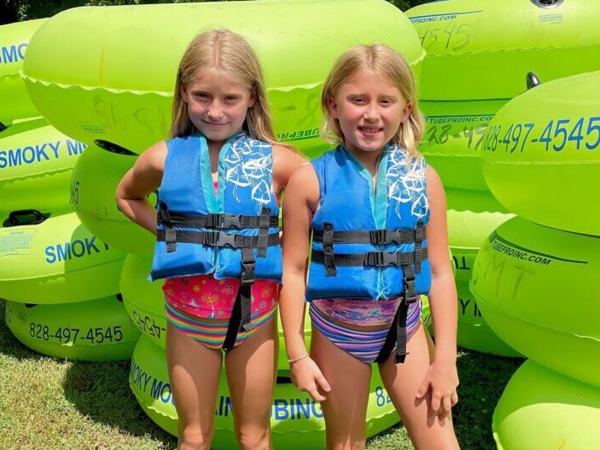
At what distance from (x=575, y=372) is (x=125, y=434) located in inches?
75.3

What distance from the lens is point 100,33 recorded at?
254 cm

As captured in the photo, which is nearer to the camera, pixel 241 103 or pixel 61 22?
pixel 241 103

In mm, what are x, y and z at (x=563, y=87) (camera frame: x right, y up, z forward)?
(944, 493, 2520)

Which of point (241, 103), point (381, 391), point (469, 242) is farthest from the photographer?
point (469, 242)

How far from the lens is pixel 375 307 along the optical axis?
1970 mm

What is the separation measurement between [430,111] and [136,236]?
180 cm

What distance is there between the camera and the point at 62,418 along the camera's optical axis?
327 centimetres

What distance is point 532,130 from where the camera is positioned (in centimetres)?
248

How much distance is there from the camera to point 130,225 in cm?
308

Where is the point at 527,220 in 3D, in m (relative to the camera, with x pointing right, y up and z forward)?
(0.95, 0.02, 2.93)

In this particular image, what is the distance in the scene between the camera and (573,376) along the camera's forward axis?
2.53 meters

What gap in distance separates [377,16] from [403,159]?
96cm

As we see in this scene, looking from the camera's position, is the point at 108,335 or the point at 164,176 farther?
the point at 108,335

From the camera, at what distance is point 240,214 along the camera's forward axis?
2002 millimetres

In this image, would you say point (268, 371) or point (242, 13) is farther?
point (242, 13)

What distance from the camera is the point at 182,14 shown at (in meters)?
2.53

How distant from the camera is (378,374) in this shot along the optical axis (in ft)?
9.88

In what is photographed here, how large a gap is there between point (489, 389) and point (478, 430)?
0.38 meters

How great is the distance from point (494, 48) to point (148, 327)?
216 cm

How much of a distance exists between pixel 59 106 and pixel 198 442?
135cm

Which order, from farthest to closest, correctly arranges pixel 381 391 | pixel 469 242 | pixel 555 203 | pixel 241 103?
pixel 469 242 > pixel 381 391 > pixel 555 203 > pixel 241 103

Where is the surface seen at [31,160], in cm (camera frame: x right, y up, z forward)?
(-147, 35, 390)
